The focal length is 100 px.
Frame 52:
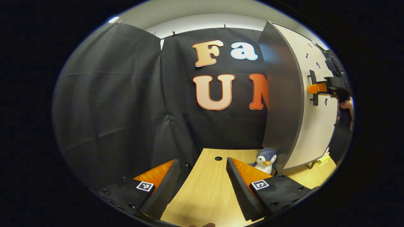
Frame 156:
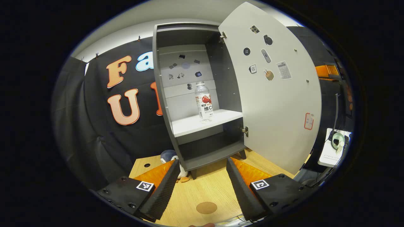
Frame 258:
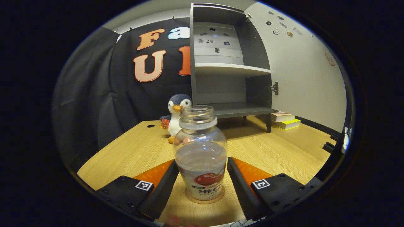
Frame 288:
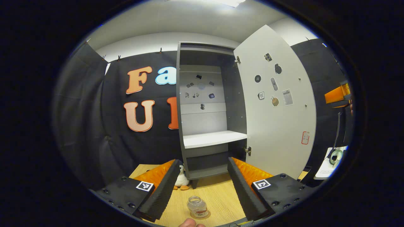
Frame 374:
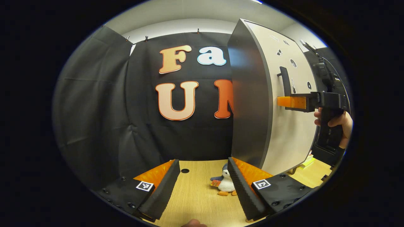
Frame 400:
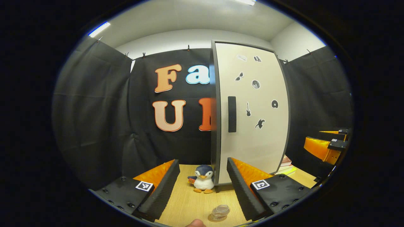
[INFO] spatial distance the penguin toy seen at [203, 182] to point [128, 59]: 1454 mm.
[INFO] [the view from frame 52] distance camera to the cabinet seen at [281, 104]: 373 mm.
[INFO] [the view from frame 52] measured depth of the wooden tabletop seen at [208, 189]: 374 mm.
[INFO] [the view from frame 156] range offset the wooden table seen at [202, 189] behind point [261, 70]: 83 mm.
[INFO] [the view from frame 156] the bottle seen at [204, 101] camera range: 402 mm.
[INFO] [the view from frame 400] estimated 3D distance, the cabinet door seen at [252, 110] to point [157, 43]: 1430 mm.
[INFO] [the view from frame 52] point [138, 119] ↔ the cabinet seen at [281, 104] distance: 815 mm.
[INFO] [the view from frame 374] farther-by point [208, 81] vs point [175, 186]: 293 mm.
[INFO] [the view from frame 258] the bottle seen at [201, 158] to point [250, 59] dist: 660 mm.
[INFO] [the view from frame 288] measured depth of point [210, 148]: 720 mm.
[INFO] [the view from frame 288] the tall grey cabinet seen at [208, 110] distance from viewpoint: 745 mm.
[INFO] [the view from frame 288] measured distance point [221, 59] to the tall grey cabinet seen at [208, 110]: 460 mm.
